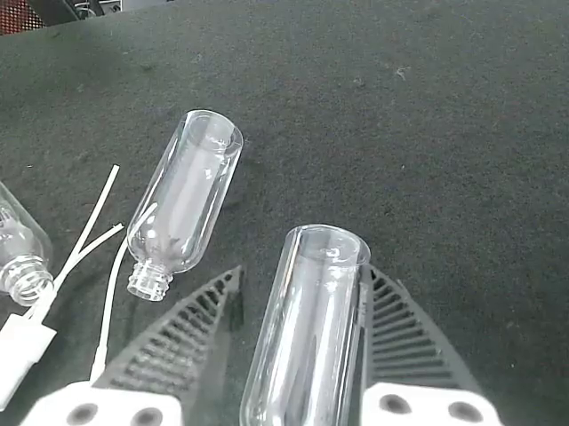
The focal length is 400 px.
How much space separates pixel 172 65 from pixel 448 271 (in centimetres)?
24.9

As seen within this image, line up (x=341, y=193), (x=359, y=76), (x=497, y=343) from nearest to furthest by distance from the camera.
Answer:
(x=497, y=343) < (x=341, y=193) < (x=359, y=76)

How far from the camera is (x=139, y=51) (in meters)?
0.33

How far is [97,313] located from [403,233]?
0.16 meters

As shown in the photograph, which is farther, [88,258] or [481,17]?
[481,17]

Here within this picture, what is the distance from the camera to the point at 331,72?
0.932 ft

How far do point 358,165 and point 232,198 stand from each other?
7.7 centimetres

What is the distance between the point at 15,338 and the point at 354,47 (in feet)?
0.90

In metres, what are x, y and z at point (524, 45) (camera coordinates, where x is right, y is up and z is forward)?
(0.164, 0.109, 0.270)

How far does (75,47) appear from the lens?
0.35 m

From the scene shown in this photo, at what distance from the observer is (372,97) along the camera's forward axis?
10.43 inches

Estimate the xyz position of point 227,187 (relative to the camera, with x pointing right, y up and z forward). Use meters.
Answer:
(-0.030, 0.012, 0.232)

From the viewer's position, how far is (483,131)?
237 millimetres

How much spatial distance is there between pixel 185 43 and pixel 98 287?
0.688 ft

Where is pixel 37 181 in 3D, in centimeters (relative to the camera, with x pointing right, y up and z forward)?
(-16.0, 1.8, 26.9)

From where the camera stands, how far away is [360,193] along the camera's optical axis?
0.743 feet

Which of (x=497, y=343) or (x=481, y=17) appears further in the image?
(x=481, y=17)

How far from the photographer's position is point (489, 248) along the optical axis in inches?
7.82

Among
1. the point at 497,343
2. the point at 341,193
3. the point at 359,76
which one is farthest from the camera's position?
the point at 359,76

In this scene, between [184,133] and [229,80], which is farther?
[229,80]

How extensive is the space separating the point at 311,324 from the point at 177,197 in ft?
0.32

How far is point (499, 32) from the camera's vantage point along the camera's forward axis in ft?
0.92

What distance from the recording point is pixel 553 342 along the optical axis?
17.3cm
